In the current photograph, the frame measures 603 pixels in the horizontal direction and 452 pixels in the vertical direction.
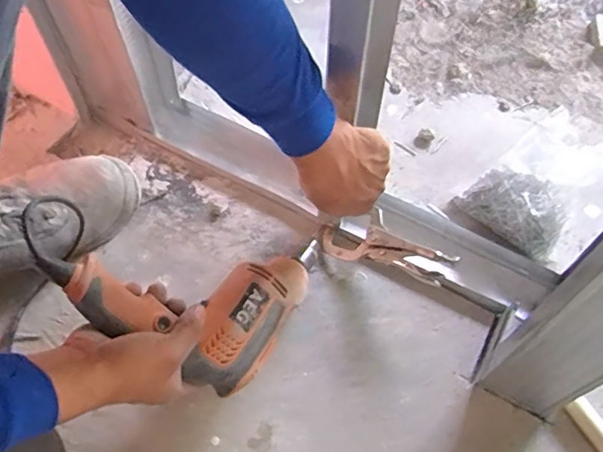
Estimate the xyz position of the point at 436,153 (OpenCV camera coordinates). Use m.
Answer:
(0.183, -0.099, 0.714)

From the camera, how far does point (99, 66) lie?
25.78 inches

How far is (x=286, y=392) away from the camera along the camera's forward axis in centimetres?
55.7

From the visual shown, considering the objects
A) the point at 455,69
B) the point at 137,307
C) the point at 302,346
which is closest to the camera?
the point at 137,307

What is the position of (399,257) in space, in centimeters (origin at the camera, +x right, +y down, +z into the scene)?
(11.1, 3.5, 59.6)

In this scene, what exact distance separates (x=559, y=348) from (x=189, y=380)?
32.3cm

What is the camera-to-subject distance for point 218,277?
62.9 cm

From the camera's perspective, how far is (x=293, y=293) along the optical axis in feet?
1.832

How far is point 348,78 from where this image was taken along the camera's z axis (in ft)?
1.471

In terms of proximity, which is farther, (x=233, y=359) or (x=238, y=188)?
(x=238, y=188)

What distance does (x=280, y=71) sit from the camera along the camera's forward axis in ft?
1.239

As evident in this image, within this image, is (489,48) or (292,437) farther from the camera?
(489,48)

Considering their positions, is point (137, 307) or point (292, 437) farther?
point (292, 437)

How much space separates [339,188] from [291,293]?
0.458 feet

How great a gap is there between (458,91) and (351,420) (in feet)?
1.618

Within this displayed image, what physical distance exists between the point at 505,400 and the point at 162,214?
45.0 centimetres

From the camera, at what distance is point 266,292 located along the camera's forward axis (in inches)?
20.96

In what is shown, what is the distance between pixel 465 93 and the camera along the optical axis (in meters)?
0.774

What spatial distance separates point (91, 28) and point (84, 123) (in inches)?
6.73

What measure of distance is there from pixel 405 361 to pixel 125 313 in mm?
298

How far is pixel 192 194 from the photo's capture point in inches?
26.91

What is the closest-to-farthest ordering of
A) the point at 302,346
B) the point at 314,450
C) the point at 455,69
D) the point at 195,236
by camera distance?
the point at 314,450 → the point at 302,346 → the point at 195,236 → the point at 455,69

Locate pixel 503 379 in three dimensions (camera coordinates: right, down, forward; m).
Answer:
(0.205, 0.155, 0.535)
